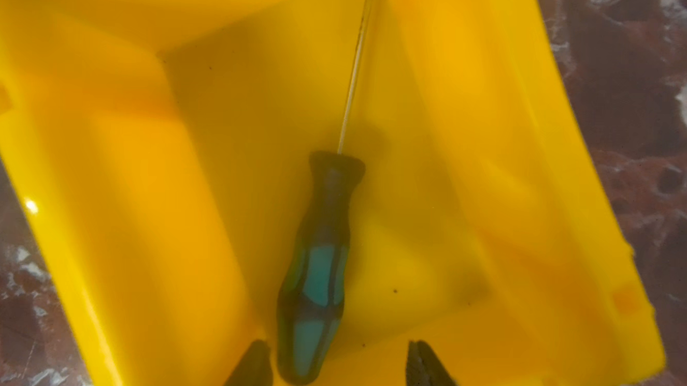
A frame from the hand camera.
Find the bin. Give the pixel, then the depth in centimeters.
(66, 21), 9.8 centimetres
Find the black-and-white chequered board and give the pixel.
I don't see a black-and-white chequered board.
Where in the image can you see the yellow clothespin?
The camera can't see the yellow clothespin from here.
